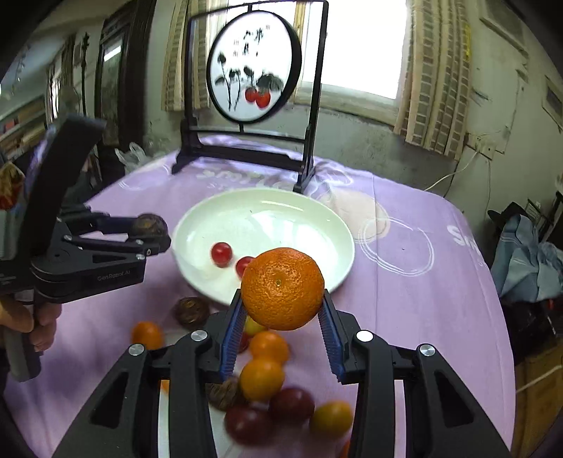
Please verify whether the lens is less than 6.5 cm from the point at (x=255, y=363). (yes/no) no
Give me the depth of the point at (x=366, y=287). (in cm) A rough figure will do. roughly 28 cm
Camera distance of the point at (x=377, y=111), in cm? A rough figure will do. roughly 82 cm
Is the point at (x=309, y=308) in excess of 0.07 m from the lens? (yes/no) yes
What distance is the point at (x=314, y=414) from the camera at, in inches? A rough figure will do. roughly 5 in
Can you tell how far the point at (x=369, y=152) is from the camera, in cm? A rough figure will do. roughly 96 cm
